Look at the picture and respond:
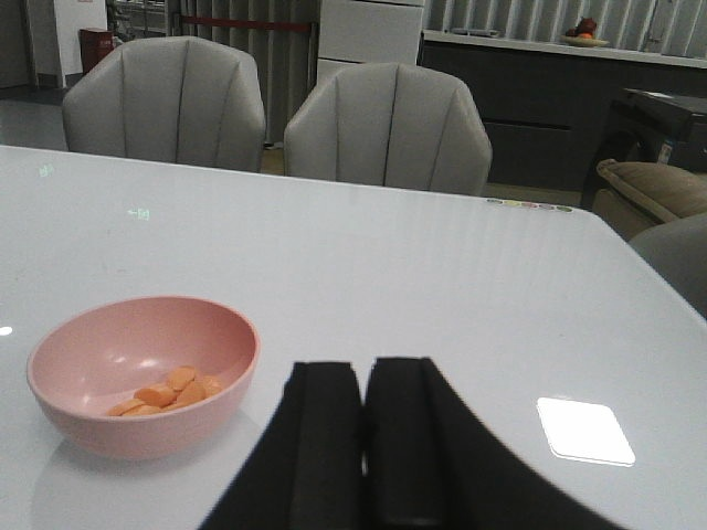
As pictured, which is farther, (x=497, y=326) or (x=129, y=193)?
(x=129, y=193)

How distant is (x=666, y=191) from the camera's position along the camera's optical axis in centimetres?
123.7

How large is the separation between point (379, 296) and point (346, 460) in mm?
467

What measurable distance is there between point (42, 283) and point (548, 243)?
59.1 centimetres

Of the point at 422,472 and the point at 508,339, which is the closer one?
the point at 422,472

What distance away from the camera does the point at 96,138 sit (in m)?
1.248

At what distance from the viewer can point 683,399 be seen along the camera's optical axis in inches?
17.40

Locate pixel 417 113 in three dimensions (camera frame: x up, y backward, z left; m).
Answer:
(0.315, -1.235, -0.150)

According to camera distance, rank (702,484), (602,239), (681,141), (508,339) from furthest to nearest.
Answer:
1. (681,141)
2. (602,239)
3. (508,339)
4. (702,484)

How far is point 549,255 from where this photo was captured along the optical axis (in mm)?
687

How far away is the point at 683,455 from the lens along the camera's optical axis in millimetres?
382

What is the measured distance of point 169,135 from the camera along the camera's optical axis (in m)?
1.318

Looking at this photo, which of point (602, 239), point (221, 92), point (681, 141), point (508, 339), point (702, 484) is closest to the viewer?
point (702, 484)

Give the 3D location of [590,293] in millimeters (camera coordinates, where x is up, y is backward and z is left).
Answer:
(-45, -600, -263)

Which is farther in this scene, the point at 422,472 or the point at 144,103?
the point at 144,103

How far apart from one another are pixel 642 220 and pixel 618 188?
0.151 meters

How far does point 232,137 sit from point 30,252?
2.378ft

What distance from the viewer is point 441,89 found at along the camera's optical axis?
47.99 inches

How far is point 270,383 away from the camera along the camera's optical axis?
0.412 metres

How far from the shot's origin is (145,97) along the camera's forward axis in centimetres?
128.7

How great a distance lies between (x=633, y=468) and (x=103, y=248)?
536 mm

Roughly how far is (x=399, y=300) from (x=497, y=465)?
1.548 feet

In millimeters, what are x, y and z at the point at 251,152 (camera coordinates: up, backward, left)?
(223, -1222, 223)
